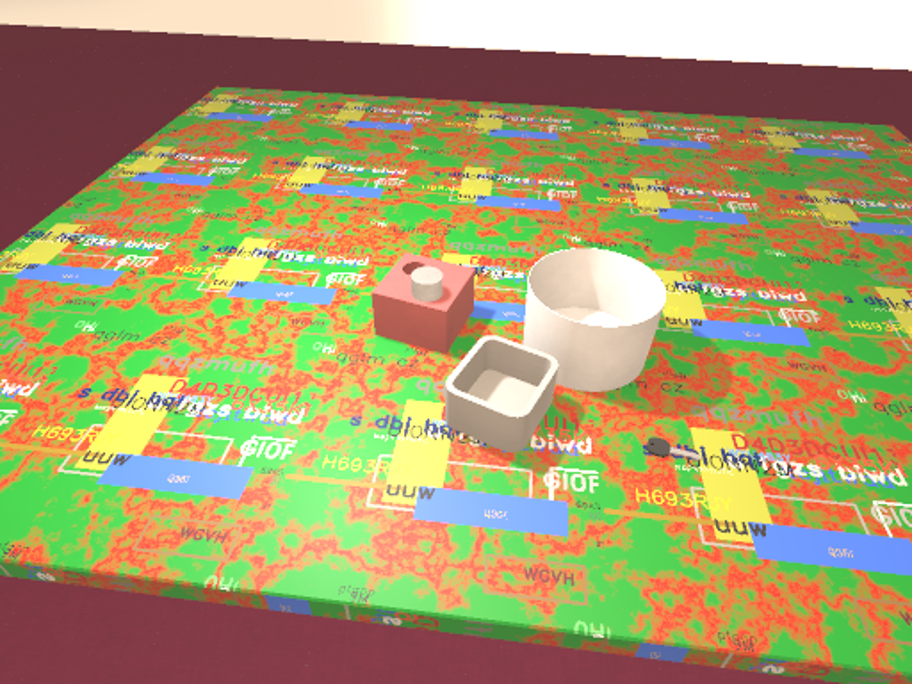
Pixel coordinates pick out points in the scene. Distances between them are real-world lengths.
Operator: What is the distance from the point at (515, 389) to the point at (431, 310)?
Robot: ~0.130 m.
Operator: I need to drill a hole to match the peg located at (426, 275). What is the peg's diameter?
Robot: ~0.037 m.
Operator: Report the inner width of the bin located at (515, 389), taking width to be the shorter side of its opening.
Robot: ~0.078 m.
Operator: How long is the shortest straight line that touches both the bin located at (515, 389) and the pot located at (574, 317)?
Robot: ~0.015 m.
